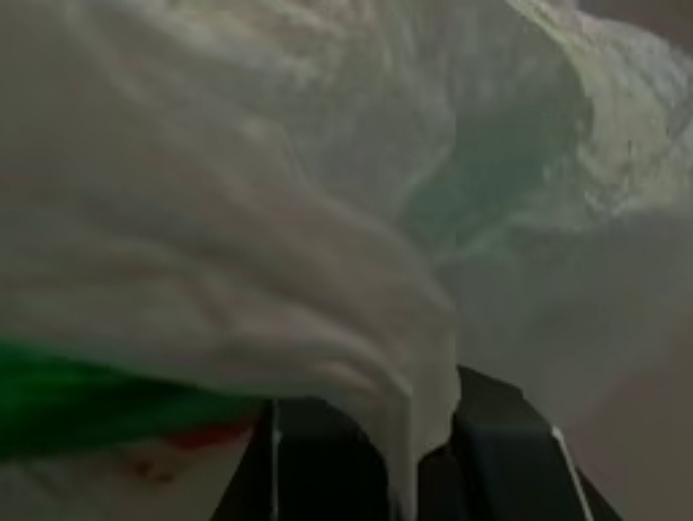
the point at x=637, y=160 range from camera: 11.9 centimeters
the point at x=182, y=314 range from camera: 7.7 centimeters
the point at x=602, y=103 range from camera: 11.8 centimeters
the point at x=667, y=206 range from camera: 11.9 centimeters
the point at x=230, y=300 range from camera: 7.6 centimeters
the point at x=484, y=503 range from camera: 6.7 centimeters
